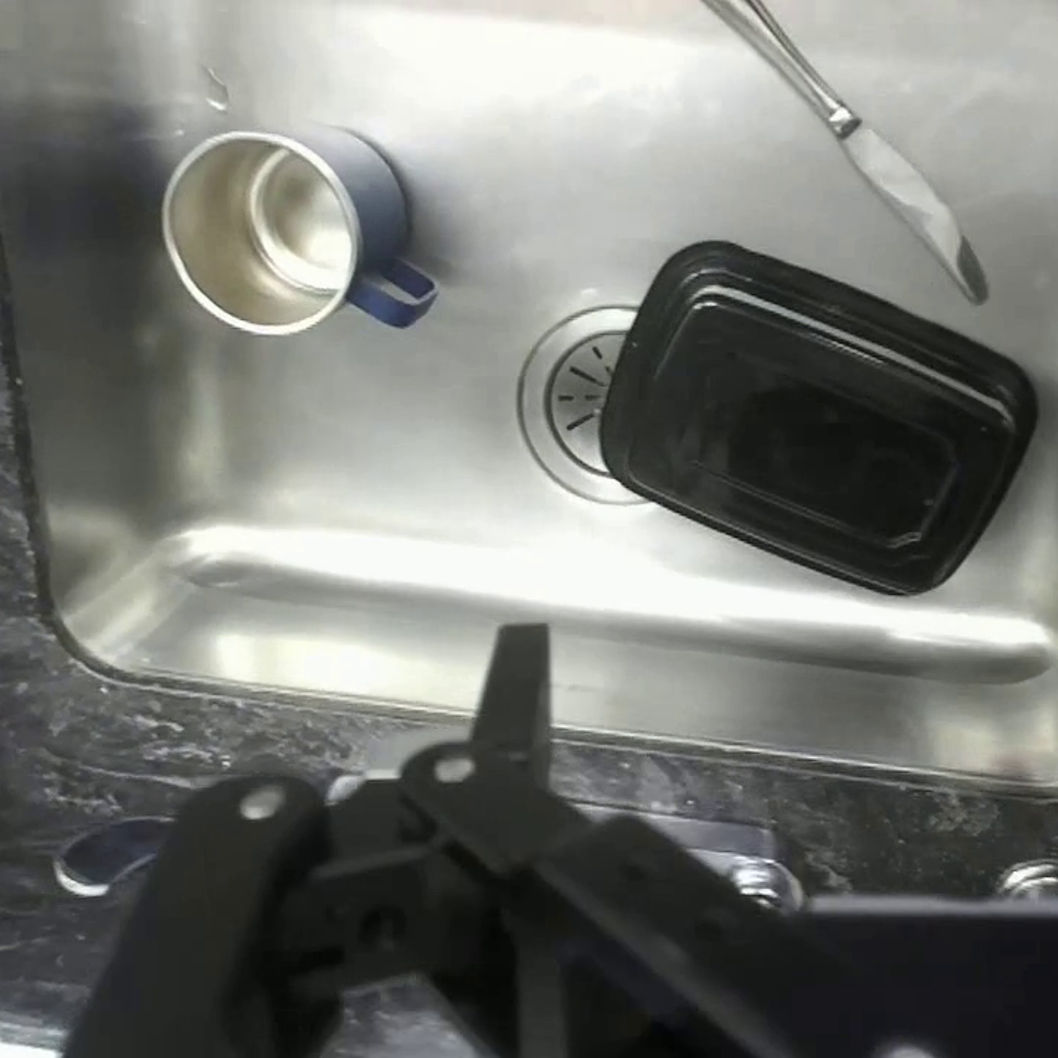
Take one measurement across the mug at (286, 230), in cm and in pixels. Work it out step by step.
Real size ≈ 11.4 cm
Edge pixels: (164, 239), (408, 223)
Size in the image = sqrt((408 - 164)^2 + (239 - 223)^2) = 245 px
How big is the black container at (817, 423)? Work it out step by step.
Real size ≈ 21.5 cm
Edge pixels: (624, 342), (1000, 498)
Size in the image = sqrt((1000 - 624)^2 + (498 - 342)^2) = 407 px
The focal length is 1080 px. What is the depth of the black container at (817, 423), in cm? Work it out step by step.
Distance from the camera = focal length * real size / size in the image = 1080 * 21.5 / 407 = 57.1 cm
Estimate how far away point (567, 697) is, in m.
0.57
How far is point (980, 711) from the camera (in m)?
0.59
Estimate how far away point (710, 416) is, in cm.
56.4
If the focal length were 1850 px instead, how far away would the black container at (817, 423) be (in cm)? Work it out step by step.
Distance from the camera = focal length * real size / size in the image = 1850 * 21.5 / 407 = 97.7 cm
